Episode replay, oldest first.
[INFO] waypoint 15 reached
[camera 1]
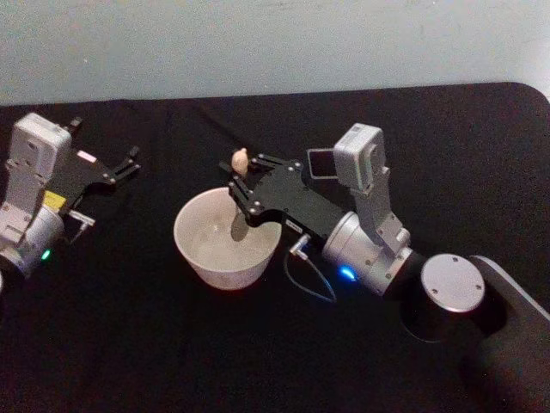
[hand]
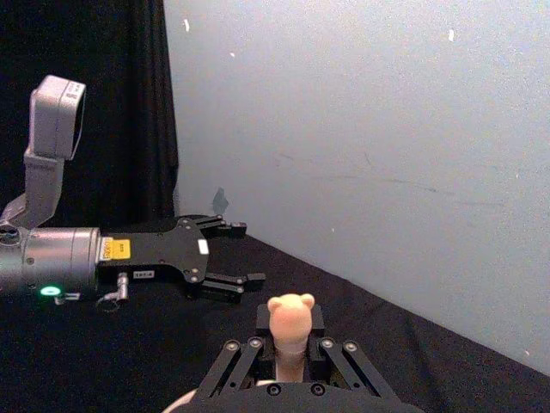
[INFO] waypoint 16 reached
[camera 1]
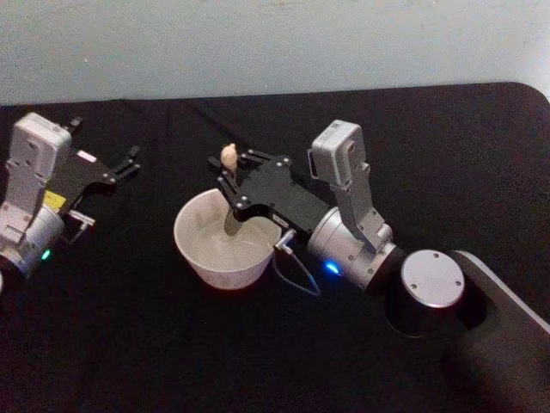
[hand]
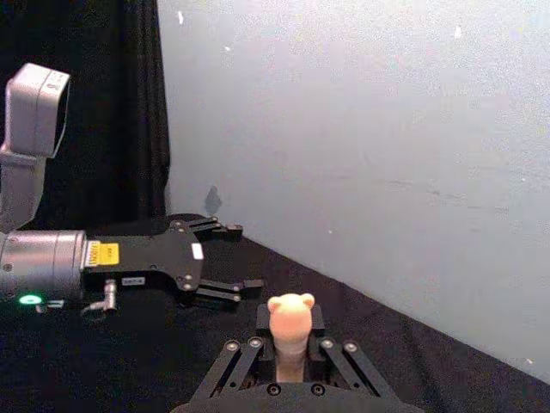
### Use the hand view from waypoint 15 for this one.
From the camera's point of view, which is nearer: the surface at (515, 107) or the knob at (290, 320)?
The knob at (290, 320) is closest.

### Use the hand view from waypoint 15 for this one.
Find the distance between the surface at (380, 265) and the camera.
Approximately 511 millimeters.

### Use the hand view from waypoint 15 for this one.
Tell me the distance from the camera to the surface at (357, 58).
The camera is 484 millimeters from the surface at (357, 58).

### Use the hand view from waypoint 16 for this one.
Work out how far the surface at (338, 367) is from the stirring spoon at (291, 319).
I get 24 millimeters.

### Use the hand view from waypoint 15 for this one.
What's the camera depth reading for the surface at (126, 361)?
It's 362 millimeters away.

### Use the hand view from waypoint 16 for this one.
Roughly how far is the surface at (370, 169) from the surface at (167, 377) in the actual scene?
Somewhere around 363 millimeters.

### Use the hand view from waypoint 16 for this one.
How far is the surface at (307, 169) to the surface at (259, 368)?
About 459 millimeters.

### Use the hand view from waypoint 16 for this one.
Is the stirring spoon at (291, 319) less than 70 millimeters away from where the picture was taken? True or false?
false

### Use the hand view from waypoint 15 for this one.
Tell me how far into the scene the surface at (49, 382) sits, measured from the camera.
Its depth is about 332 millimeters.

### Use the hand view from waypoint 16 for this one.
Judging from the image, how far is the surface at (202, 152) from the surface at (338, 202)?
Roughly 387 millimeters.

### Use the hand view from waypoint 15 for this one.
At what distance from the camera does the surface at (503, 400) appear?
It's about 331 millimeters away.

